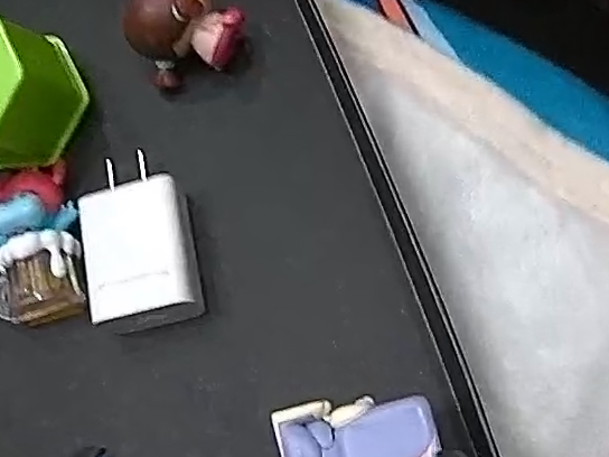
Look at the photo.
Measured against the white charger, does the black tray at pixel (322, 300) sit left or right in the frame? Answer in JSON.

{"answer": "right"}

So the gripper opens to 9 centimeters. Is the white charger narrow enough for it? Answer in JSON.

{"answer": true}

